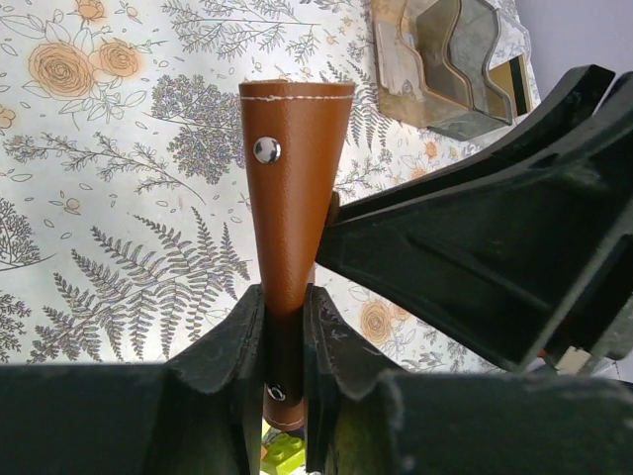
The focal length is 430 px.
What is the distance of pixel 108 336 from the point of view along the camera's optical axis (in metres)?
0.264

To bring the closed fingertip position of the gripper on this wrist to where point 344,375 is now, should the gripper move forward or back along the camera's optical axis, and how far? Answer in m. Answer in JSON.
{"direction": "back", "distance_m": 0.076}

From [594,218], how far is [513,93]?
1.847ft

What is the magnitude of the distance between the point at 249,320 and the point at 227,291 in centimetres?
22.4

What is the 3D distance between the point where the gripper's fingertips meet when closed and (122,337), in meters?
0.173

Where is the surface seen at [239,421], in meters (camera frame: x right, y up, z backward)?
(-0.011, -0.027, -0.062)

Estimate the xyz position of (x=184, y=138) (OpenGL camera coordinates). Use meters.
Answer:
(-0.102, 0.076, -0.322)

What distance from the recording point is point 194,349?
8.6 centimetres

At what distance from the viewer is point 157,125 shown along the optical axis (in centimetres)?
31.1

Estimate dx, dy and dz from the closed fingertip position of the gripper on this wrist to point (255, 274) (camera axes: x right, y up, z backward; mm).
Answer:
(-39, -9, -189)

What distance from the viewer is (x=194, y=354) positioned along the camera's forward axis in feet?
0.268

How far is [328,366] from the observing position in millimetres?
78

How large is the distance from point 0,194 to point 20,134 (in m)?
0.041

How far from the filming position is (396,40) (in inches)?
19.61

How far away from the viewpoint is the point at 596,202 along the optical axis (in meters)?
0.127

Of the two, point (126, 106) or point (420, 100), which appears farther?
point (420, 100)

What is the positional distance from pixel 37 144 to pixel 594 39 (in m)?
0.791

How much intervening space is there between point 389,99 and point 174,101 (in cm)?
24.4

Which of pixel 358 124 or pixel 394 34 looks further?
pixel 394 34

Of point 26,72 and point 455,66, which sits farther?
point 455,66

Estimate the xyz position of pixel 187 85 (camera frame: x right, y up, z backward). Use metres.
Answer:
(-0.103, 0.120, -0.332)

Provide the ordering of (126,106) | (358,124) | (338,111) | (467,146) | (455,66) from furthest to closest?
1. (467,146)
2. (455,66)
3. (358,124)
4. (126,106)
5. (338,111)

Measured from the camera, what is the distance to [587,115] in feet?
0.516

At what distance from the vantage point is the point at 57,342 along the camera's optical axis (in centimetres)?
24.6

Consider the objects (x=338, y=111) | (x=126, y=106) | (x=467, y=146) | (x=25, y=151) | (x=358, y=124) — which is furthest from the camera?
(x=467, y=146)

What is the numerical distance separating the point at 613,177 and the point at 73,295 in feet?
0.903

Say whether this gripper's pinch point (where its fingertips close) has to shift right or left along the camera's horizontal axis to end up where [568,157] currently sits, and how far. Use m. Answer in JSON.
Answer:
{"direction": "right", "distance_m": 0.081}
